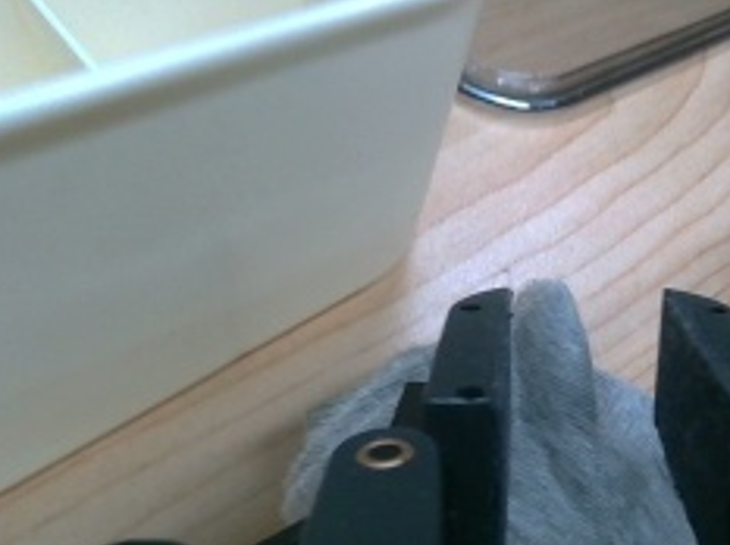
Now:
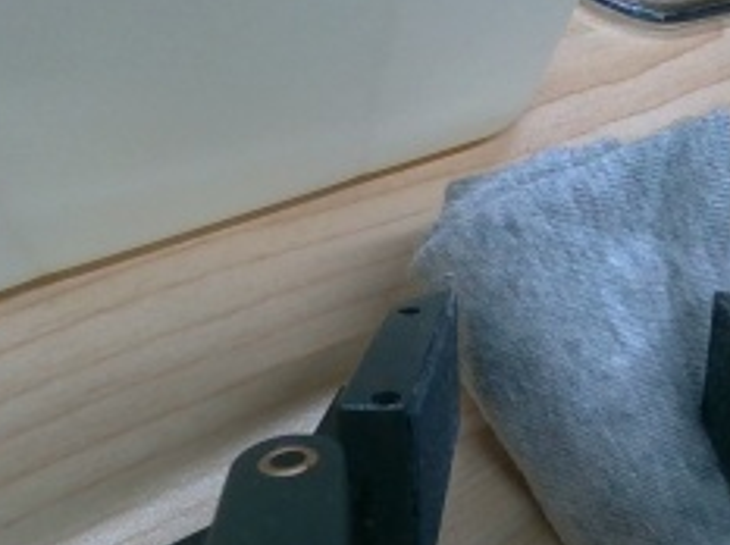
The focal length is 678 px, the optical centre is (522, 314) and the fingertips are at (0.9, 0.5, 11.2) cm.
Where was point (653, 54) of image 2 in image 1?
[543, 145]
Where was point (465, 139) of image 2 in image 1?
[352, 288]
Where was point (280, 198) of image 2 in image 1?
[152, 402]
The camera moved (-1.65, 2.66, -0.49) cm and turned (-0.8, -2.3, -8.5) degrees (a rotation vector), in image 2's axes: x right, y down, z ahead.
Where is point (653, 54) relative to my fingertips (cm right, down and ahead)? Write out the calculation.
Same point in image 1: (543, 145)
Lens distortion: small
Corrected for the turn = (543, 145) rotated by (0.8, 2.3, 8.5) degrees = (596, 141)
Shift in y = 141 - 54 = 87 px
Pixels from centre = 141 - 314 = -173 px
Depth = (focal length * move down - pixels from centre * move ahead) / shift = (678 * 2.66 - (-173) * (-0.49)) / 87 = (1803.48 - 84.77) / 87 = 1718.71 / 87 = 19.8 cm
Right of the camera = (x - centre x) * depth / focal length = (653 - 522) * 19.8 / 678 = 3.8 cm
Down from the camera = (y - centre y) * depth / focal length = (54 - 314) * 19.8 / 678 = -7.6 cm
Offset = (right, down, depth) - fingertips = (3.8, -7.6, 19.8) - (0.9, 0.5, 11.2) = (2.9, -8.1, 8.6) cm
Between the fingers? no
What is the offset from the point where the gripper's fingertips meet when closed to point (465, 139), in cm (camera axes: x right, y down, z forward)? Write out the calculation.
Same point in image 1: (352, 288)
Lens distortion: small
Corrected for the turn = (352, 288) rotated by (0.8, 2.3, 8.5) degrees = (387, 256)
Shift in y = 256 - 139 = 117 px
Pixels from centre = 256 - 314 = -58 px
Depth = (focal length * move down - pixels from centre * move ahead) / shift = (678 * 2.66 - (-58) * (-0.49)) / 117 = (1803.48 - 28.42) / 117 = 1775.06 / 117 = 15.2 cm
Right of the camera = (x - centre x) * depth / focal length = (465 - 522) * 15.2 / 678 = -1.3 cm
Down from the camera = (y - centre y) * depth / focal length = (139 - 314) * 15.2 / 678 = -3.9 cm
Offset = (right, down, depth) - fingertips = (-1.3, -3.9, 15.2) - (0.9, 0.5, 11.2) = (-2.2, -4.4, 4.0) cm
Between the fingers? no
